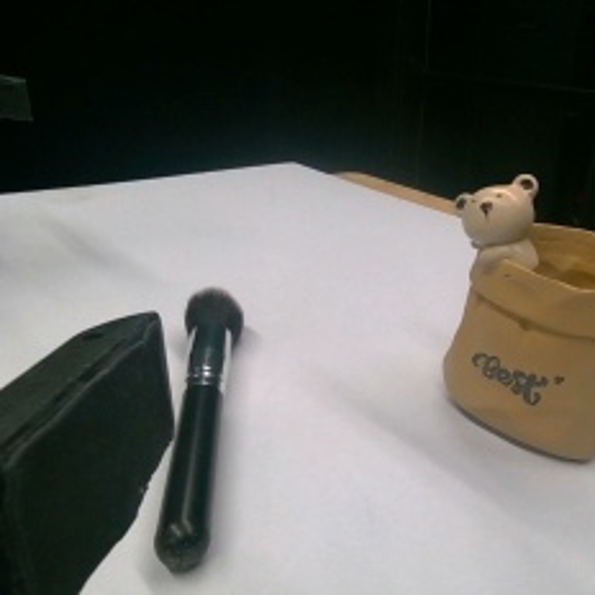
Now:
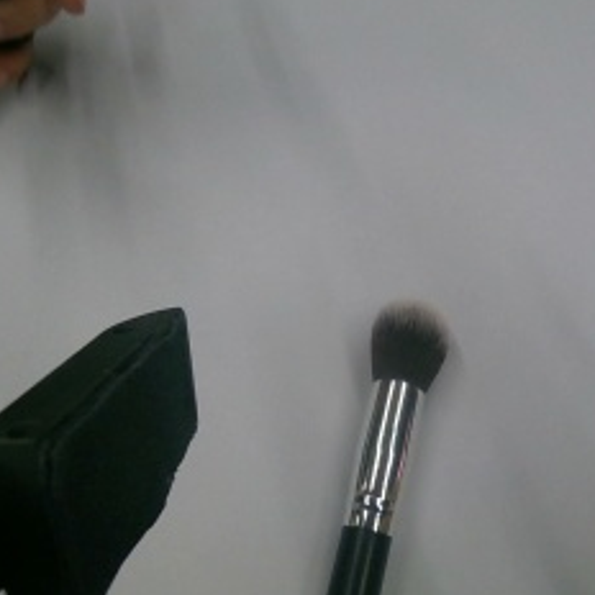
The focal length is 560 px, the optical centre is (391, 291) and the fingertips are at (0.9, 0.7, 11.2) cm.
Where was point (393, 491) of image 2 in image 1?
[220, 366]
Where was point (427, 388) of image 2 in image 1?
[233, 334]
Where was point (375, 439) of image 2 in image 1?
[200, 343]
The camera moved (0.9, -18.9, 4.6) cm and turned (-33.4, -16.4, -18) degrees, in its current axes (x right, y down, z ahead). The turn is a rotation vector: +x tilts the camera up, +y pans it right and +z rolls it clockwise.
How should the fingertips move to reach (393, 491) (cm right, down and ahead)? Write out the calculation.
Same point in image 1: (220, 366)
Lens distortion: small
Corrected for the turn = (220, 366) rotated by (33.4, 16.4, 18) degrees = (417, -9)
Disparity in y = -9 - 491 = -500 px
Pixels from centre = -9 - 291 = -300 px
Depth = (focal length · move down - pixels from centre · move ahead) / disparity = (560 · (-18.9) - (-300) · 4.6) / (-500) = (-10584 - (-1380)) / (-500) = -9204 / (-500) = 18.4 cm
Right of the camera = (x - centre x) · depth / focal length = (393 - 391) · 18.4 / 560 = 0.1 cm
Down from the camera = (y - centre y) · depth / focal length = (491 - 291) · 18.4 / 560 = 6.6 cm
From the fingertips = (right, down, depth) - fingertips = (0.1, 6.6, 18.4) - (0.9, 0.7, 11.2) = (-0.8, 5.9, 7.2) cm
If I closed now, would that point be between the fingertips? no
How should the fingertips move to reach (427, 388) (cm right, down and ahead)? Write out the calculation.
Same point in image 1: (233, 334)
Lens distortion: small
Corrected for the turn = (233, 334) rotated by (33.4, 16.4, 18) degrees = (439, -44)
Disparity in y = -44 - 388 = -432 px
Pixels from centre = -44 - 291 = -335 px
Depth = (focal length · move down - pixels from centre · move ahead) / disparity = (560 · (-18.9) - (-335) · 4.6) / (-432) = (-10584 - (-1541)) / (-432) = -9043 / (-432) = 20.9 cm
Right of the camera = (x - centre x) · depth / focal length = (427 - 391) · 20.9 / 560 = 1.3 cm
Down from the camera = (y - centre y) · depth / focal length = (388 - 291) · 20.9 / 560 = 3.6 cm
From the fingertips = (right, down, depth) - fingertips = (1.3, 3.6, 20.9) - (0.9, 0.7, 11.2) = (0.4, 2.9, 9.7) cm
If I closed now, would that point be between the fingertips? no
